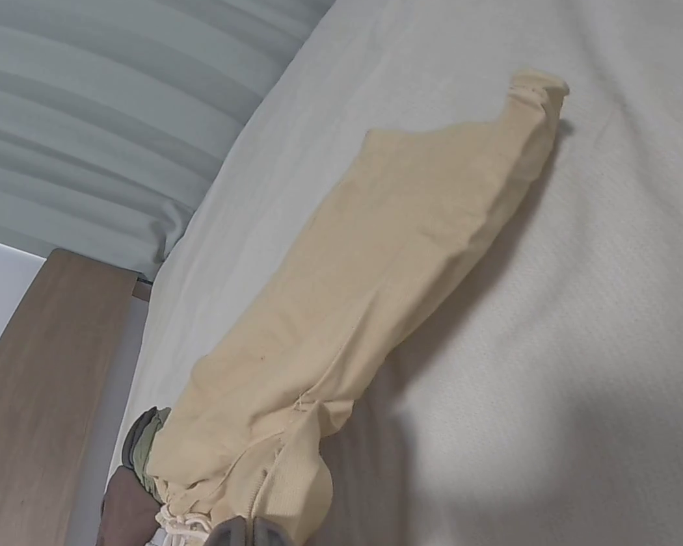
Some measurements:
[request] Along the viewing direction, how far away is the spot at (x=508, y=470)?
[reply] About 11.7 cm from the camera.
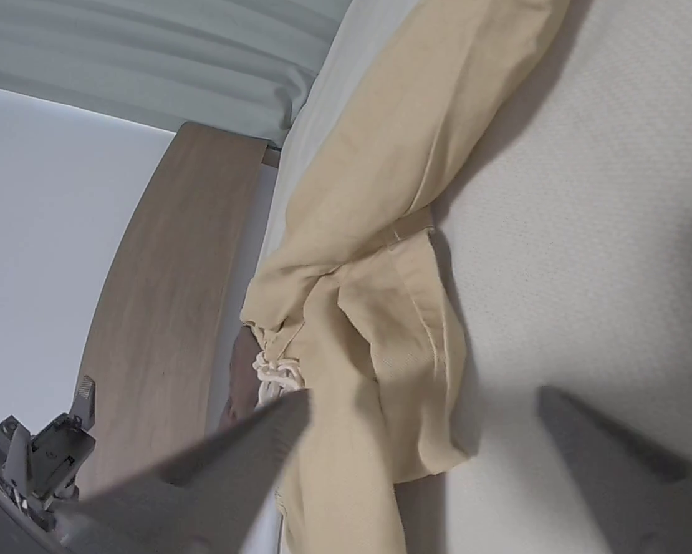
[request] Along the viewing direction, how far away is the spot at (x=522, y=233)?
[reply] About 9.2 cm from the camera.
